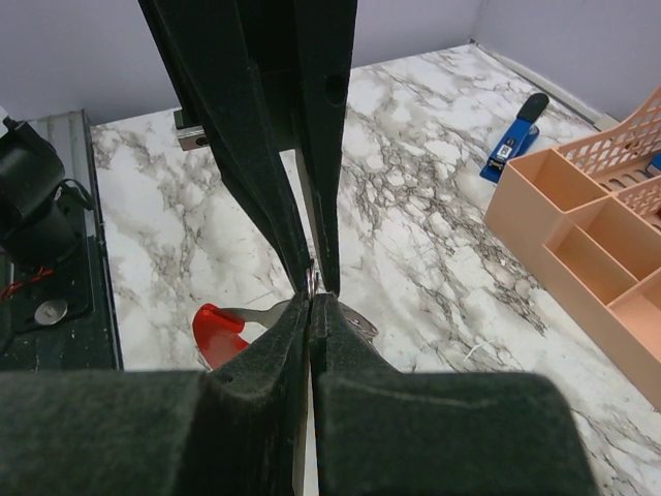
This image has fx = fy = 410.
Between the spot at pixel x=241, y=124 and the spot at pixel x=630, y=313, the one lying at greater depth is the spot at pixel x=630, y=313.
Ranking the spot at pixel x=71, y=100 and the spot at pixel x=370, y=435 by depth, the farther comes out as the spot at pixel x=71, y=100.
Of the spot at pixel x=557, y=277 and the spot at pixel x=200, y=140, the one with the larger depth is the spot at pixel x=557, y=277.
